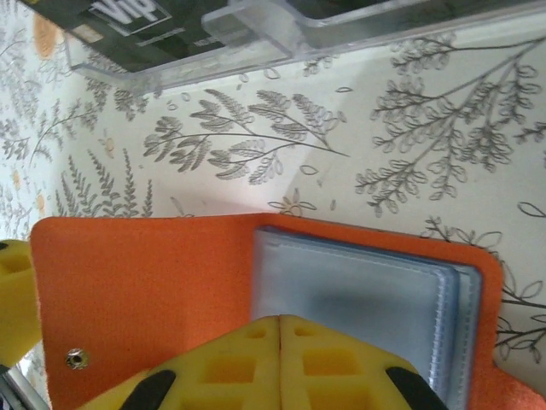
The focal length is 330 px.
* **deeper object, the surface at column 111, row 309 vs the surface at column 157, row 109:** the surface at column 157, row 109
* **depth to the surface at column 2, row 108:** 30.1 cm
* **the surface at column 161, row 84 vs the surface at column 403, row 319 farther:** the surface at column 161, row 84
* **lens-to-surface at column 356, row 158 distance:** 10.1 cm
* **the surface at column 61, row 256 camera range:** 10.3 cm
